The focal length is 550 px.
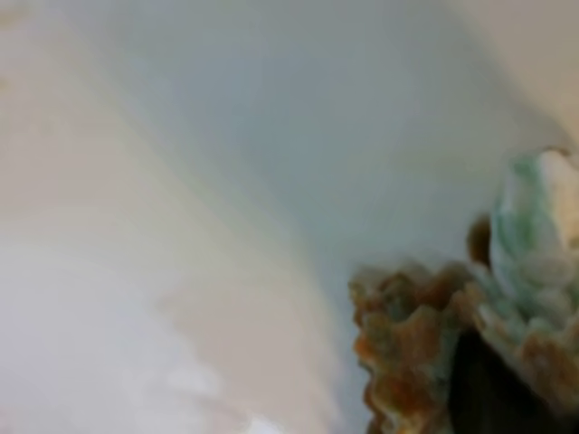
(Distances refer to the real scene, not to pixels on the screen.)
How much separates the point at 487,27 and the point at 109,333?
0.363 feet

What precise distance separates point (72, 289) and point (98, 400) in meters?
0.032

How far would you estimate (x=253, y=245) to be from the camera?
0.128 meters

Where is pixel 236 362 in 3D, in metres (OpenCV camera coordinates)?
(-0.011, 0.033, 0.140)

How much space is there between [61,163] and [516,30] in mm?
100

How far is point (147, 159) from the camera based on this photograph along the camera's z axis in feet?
0.404

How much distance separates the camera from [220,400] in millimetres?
144

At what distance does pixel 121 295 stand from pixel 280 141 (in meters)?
0.055

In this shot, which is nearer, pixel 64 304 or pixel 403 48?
pixel 403 48

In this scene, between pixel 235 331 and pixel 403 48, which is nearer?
pixel 403 48

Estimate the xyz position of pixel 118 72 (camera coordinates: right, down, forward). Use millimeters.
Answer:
(-34, -34, 117)

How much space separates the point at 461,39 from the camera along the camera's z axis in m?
0.109

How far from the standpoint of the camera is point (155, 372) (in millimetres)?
143

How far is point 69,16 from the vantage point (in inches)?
4.50

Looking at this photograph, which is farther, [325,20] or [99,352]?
[99,352]

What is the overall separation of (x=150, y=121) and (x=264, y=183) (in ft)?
0.092

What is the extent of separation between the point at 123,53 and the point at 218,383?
3.25 inches

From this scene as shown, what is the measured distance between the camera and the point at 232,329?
0.136 m

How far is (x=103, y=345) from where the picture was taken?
0.464 feet

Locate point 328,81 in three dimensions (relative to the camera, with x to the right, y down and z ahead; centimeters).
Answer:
(1.0, -3.1, 11.4)

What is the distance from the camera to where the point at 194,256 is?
0.130 m
